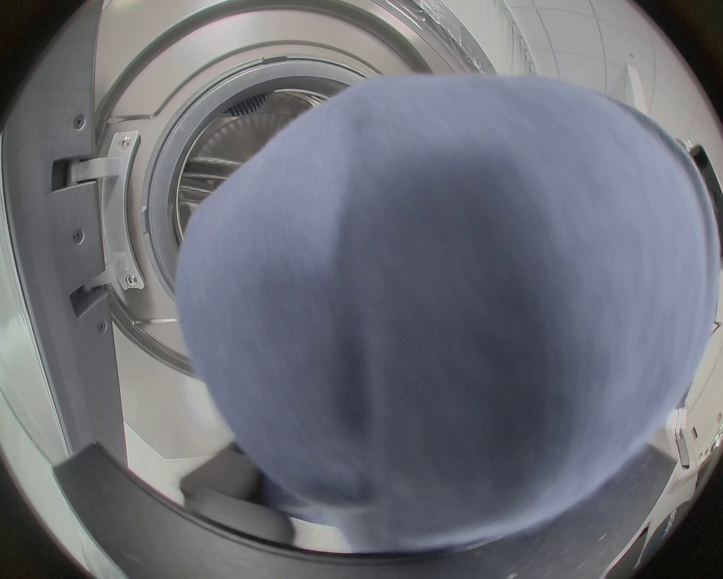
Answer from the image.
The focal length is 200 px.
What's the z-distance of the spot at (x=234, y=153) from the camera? 0.304 m.
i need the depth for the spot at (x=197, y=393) 0.185 m.
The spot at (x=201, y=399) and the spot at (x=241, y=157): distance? 0.433 m.
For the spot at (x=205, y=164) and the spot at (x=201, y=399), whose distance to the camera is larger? The spot at (x=205, y=164).
